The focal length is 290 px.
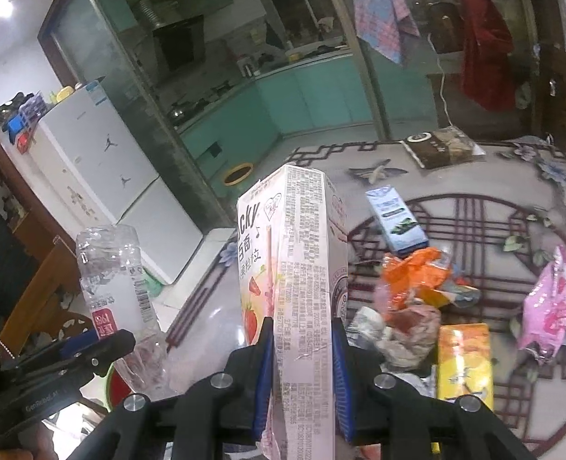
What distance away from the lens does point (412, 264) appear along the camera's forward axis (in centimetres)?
31.1

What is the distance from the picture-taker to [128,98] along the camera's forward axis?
4.989 ft

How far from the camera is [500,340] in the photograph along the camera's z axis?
23.2cm

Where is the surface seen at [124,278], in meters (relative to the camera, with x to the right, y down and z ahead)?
(-0.122, 0.034, 0.193)

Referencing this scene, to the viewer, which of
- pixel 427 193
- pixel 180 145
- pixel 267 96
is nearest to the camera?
pixel 427 193

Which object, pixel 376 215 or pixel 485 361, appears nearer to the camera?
pixel 485 361

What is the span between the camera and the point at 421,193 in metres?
0.463

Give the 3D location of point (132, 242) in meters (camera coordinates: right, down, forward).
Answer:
(-0.121, 0.008, 0.206)

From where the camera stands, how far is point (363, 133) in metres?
2.384

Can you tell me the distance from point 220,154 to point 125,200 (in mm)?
955

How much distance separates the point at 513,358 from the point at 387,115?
1.074 m

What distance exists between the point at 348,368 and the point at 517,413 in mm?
268

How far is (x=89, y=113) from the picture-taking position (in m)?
1.304

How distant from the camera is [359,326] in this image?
0.910ft

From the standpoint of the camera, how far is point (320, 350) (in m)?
0.102

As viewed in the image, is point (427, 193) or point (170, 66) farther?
point (170, 66)

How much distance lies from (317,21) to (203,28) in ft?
4.168

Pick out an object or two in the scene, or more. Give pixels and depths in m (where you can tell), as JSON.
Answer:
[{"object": "blue-white box", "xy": [395, 219], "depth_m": 0.389}, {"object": "dark packet", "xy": [442, 147], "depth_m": 0.480}, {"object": "yellow carton", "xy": [465, 365], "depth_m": 0.207}, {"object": "bottle", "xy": [117, 279], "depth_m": 0.189}, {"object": "pink strawberry Pocky box", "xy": [300, 298], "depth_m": 0.113}, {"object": "pink packet", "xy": [549, 307]}]
